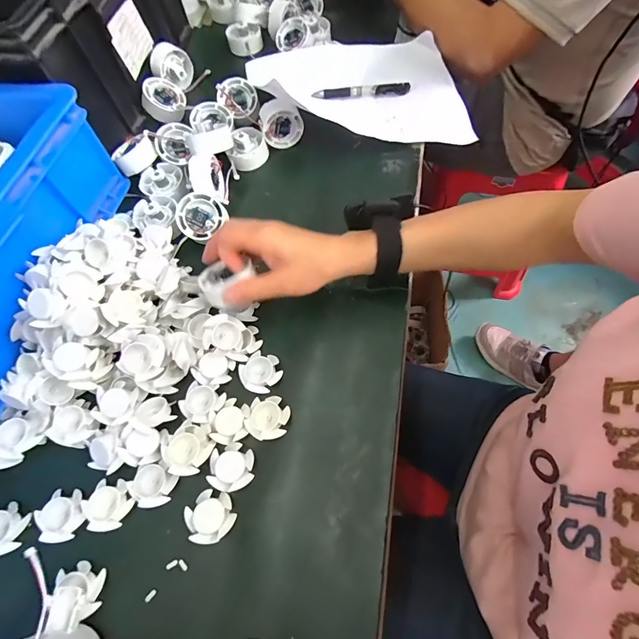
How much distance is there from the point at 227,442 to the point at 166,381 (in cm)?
8.6

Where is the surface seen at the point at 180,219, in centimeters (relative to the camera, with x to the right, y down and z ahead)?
(-15.8, -11.2, 44.3)

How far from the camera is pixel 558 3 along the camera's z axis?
0.48 meters

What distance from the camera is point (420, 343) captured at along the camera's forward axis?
1.09 m

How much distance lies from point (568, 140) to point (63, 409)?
917 mm

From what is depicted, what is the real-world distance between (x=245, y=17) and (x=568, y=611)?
0.80 meters

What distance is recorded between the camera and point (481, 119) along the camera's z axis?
713mm

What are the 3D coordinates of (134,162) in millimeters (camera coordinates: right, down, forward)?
(-234, -198, 501)

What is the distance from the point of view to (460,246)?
1.114ft

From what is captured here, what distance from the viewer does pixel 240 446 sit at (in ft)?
1.10

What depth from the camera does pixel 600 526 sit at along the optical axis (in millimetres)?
176

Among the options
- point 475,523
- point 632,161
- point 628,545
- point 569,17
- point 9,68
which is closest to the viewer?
point 628,545

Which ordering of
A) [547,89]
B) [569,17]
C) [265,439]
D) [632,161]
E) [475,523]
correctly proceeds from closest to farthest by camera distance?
[265,439] → [475,523] → [569,17] → [547,89] → [632,161]

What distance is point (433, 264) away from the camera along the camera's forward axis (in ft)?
1.17

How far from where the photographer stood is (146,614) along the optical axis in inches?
11.52

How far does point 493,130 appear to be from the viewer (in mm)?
734

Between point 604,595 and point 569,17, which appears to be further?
point 569,17

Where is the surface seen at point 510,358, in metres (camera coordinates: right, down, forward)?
(0.536, 0.111, 0.989)

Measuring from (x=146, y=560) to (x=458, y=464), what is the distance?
41.5cm

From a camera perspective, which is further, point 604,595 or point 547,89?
point 547,89

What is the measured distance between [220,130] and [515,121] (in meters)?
0.58

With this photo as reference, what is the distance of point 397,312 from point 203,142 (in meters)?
0.31

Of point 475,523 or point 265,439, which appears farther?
point 475,523
